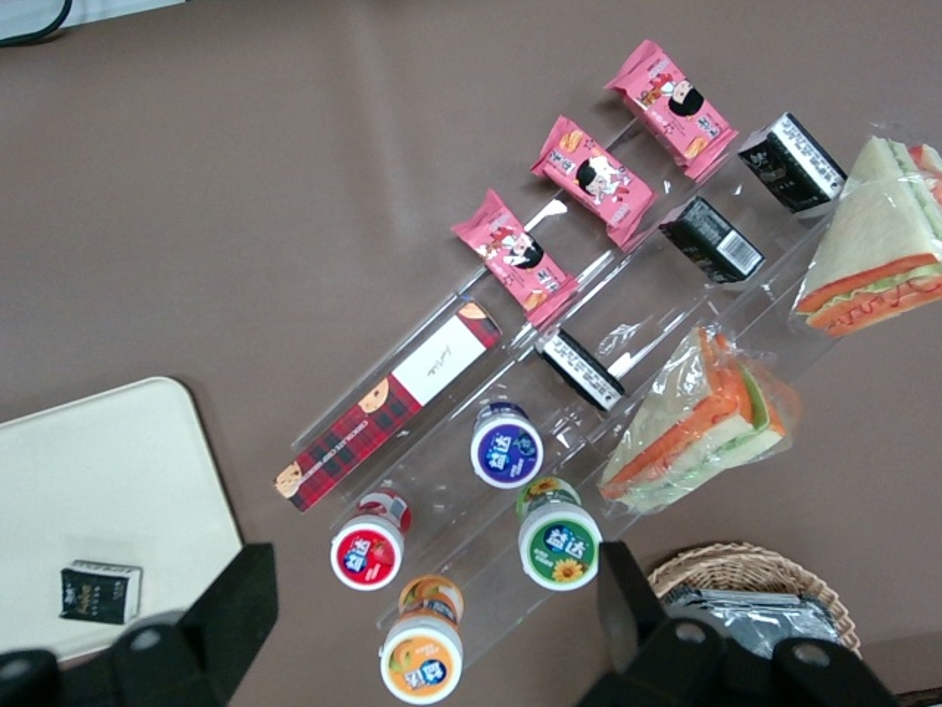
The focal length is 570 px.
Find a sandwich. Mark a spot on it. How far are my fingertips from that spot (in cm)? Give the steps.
Where the fingertips would meet: at (441, 549), depth ≈ 15.5 cm
Sandwich: at (704, 420), depth ≈ 35.6 cm
Ahead = object depth - fingertip depth = 35.6 - 15.5 = 20.1 cm
Right of the fingertips ≈ 15.2 cm
Down from the fingertips ≈ -1.2 cm
Distance = sqrt(ahead^2 + right^2 + down^2) = sqrt(20.1^2 + 15.2^2 + (-1.2)^2) = 25.2 cm
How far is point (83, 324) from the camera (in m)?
0.599
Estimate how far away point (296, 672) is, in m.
0.623
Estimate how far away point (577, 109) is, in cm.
57.3
